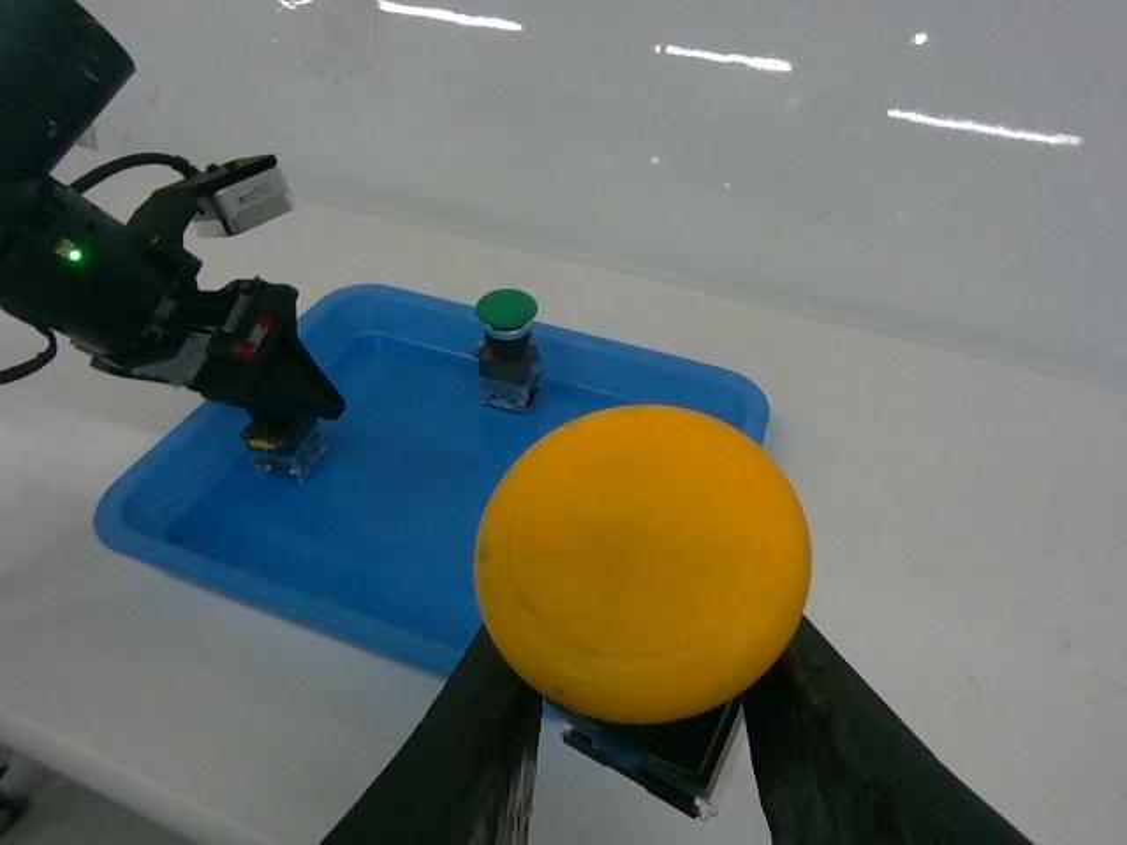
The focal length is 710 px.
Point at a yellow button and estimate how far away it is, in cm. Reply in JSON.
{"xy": [643, 560], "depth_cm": 7.0}
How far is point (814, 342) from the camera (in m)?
0.542
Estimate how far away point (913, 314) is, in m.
0.563
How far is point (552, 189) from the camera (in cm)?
62.0
